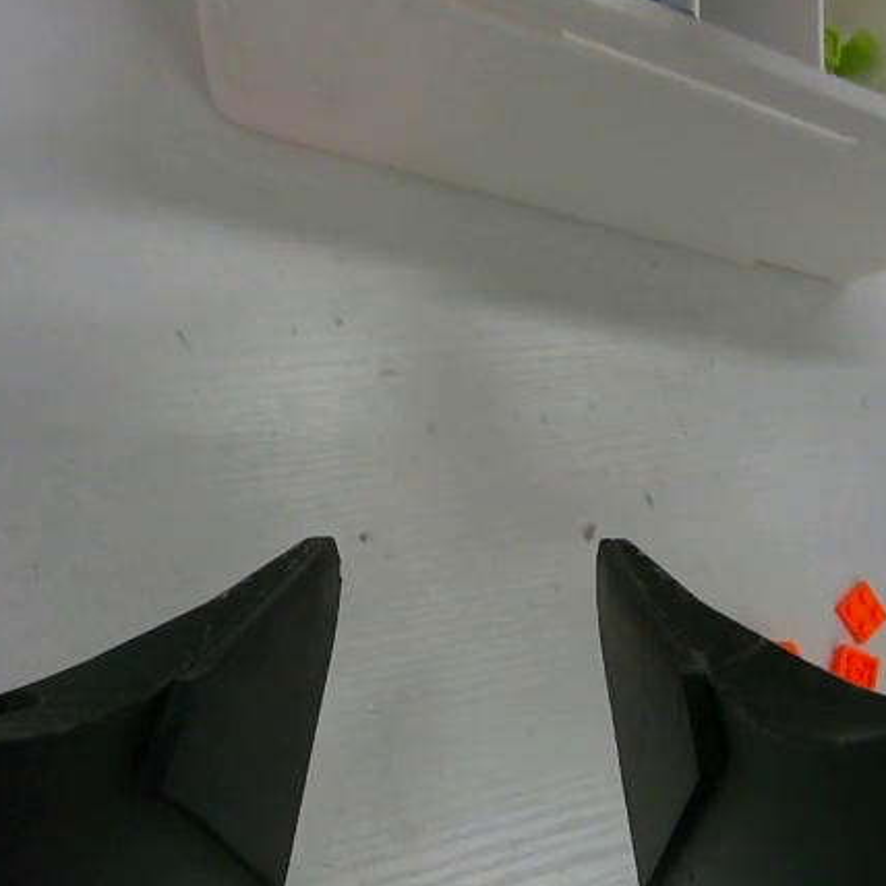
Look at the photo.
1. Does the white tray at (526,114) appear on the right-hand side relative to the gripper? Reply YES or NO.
YES.
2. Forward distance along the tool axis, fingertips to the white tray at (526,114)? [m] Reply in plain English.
In the gripper's forward direction, the gap from the tips to the white tray at (526,114) measures 0.126 m.
